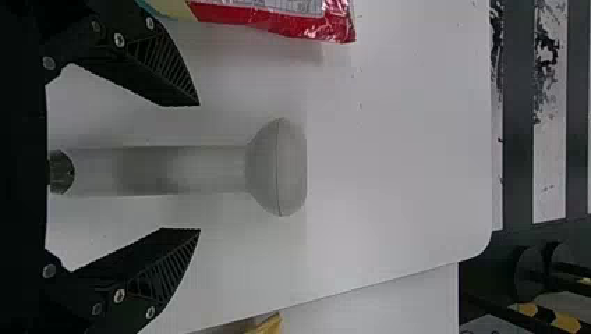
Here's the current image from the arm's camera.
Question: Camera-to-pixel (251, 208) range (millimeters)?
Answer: 250mm

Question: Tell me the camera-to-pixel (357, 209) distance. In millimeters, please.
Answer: 299mm

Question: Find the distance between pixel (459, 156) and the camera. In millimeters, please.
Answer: 367mm

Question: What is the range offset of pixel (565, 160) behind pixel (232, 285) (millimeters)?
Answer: 1775mm

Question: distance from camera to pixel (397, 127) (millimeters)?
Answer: 321mm

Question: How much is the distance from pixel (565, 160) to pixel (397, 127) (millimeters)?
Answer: 2388mm

